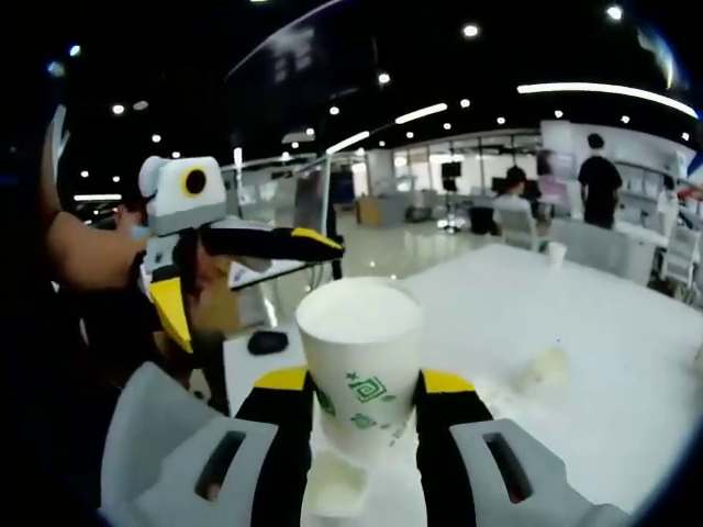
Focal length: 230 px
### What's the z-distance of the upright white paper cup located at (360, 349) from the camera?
about 0.076 m

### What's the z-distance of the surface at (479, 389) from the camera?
about 0.350 m

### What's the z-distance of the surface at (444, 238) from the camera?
about 4.780 m

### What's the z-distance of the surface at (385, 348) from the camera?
about 0.077 m

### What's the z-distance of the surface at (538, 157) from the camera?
about 2.203 m

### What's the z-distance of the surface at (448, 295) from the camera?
about 0.707 m

